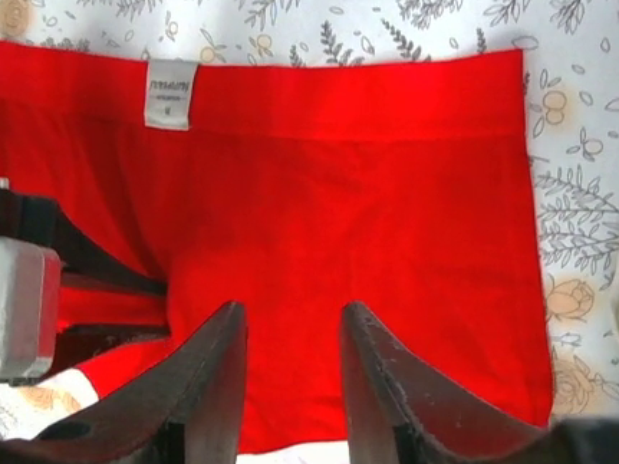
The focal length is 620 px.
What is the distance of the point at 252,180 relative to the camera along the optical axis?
0.319 metres

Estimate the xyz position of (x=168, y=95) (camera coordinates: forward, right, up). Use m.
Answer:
(0.336, -0.077, 0.074)

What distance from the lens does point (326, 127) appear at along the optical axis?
0.299 meters

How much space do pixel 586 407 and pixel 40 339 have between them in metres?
0.222

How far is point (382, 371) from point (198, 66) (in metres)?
0.263

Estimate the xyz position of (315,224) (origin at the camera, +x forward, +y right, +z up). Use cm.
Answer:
(30.8, 0.3, 0.3)

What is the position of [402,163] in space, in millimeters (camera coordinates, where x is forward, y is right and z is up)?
(287, 43, 32)

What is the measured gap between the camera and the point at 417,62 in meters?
0.279

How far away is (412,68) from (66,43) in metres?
0.210

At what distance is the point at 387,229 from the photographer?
294 millimetres

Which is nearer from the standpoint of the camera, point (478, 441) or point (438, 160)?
point (478, 441)

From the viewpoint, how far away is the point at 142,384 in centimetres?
9.3

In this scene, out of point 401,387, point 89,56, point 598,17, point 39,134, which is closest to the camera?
point 401,387

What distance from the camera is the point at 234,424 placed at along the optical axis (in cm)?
12.0

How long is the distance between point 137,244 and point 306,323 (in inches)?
4.24

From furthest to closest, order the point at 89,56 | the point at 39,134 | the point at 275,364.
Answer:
the point at 39,134, the point at 89,56, the point at 275,364

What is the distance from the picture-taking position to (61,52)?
0.361 meters

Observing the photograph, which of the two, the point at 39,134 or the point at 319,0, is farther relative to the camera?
the point at 39,134

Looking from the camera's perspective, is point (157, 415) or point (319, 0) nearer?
point (157, 415)

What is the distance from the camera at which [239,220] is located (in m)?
0.324

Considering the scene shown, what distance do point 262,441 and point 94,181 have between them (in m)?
0.175

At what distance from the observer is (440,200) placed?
0.283m

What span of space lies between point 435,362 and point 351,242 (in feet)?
0.228
